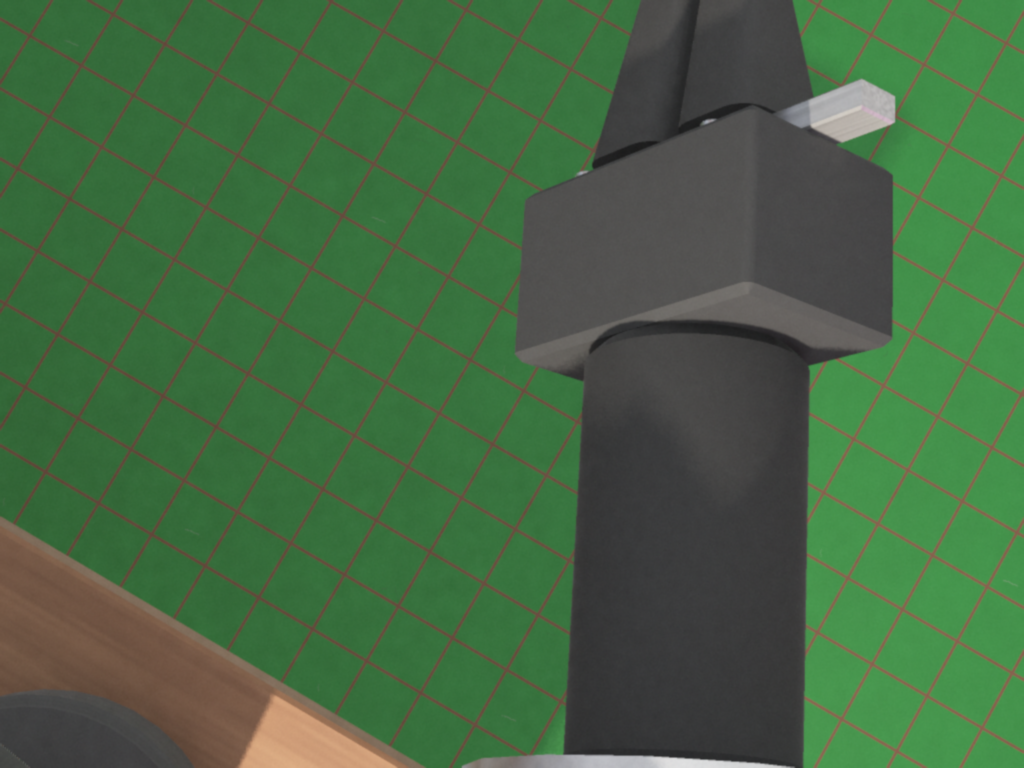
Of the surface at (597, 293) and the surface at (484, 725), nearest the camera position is the surface at (597, 293).
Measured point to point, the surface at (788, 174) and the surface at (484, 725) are 1.3 meters apart.
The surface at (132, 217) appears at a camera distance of 1.6 meters.
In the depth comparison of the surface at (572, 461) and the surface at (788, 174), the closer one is the surface at (788, 174).
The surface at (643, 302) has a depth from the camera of 0.3 meters.
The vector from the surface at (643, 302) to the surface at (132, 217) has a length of 1.3 meters.
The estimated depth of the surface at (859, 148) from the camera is 1.6 meters.
